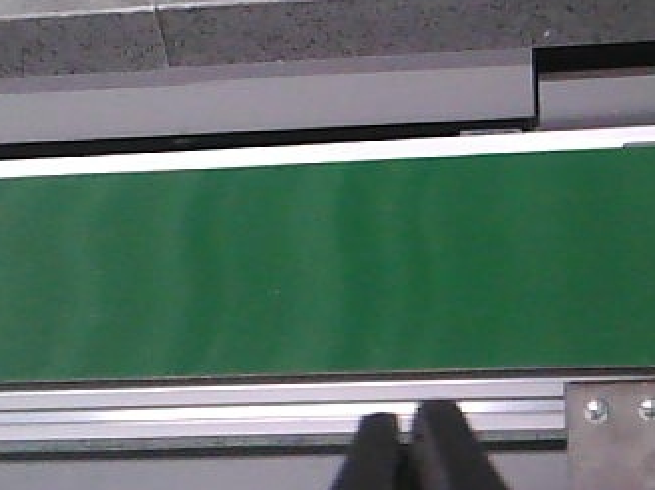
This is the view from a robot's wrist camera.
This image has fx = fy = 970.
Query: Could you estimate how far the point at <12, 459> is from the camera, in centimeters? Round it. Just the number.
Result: 38
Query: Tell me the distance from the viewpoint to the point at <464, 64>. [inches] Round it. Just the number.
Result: 21
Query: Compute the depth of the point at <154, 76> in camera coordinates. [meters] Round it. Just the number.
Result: 0.59
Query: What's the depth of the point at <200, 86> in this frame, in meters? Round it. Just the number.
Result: 0.58
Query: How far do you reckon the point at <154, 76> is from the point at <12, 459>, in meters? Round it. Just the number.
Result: 0.27
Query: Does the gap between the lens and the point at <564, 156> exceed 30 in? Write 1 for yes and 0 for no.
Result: 0
